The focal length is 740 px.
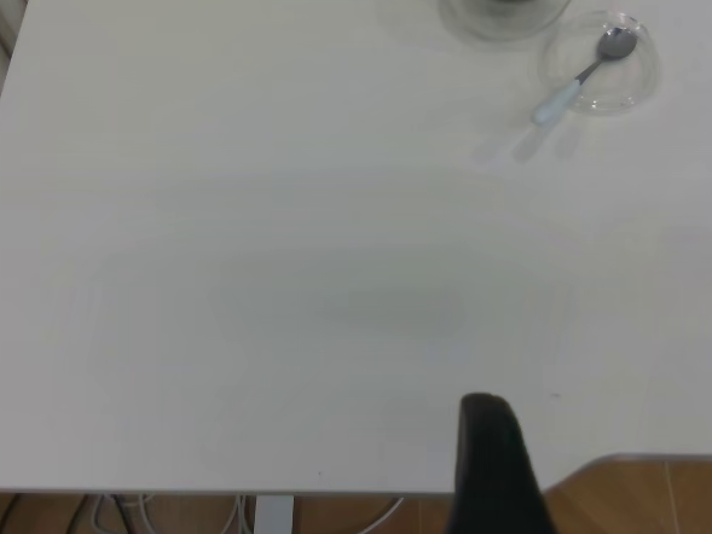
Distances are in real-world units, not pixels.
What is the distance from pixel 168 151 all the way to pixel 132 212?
0.06m

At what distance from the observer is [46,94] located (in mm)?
606

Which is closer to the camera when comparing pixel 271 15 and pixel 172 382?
pixel 172 382

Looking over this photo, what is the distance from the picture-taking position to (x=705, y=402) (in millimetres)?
474

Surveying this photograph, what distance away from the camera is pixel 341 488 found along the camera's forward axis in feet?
1.53

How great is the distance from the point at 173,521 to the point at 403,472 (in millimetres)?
1311

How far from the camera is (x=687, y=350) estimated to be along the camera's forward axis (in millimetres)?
488

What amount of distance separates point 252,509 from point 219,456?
4.066 feet

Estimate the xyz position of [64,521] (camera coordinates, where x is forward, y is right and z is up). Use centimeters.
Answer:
(165.8, -64.8, -56.8)

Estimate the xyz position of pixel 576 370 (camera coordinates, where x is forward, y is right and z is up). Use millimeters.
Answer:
(487, 144, -68)

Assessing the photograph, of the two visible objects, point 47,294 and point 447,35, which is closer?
point 47,294

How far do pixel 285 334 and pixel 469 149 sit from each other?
0.647ft

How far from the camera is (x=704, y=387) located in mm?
478

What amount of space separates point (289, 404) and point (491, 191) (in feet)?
0.70

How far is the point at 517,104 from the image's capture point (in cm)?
57.3

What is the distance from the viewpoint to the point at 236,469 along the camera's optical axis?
18.67 inches

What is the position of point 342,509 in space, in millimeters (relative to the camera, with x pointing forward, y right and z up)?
(1559, -28, -512)

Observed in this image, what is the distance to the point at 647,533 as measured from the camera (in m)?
1.47

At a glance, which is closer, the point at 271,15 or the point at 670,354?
the point at 670,354

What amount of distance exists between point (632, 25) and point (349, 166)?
255 mm

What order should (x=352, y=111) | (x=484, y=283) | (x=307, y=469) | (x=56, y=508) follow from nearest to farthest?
1. (x=307, y=469)
2. (x=484, y=283)
3. (x=352, y=111)
4. (x=56, y=508)

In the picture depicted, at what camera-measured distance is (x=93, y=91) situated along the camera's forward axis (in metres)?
0.60

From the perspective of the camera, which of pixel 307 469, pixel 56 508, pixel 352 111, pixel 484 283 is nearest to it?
pixel 307 469
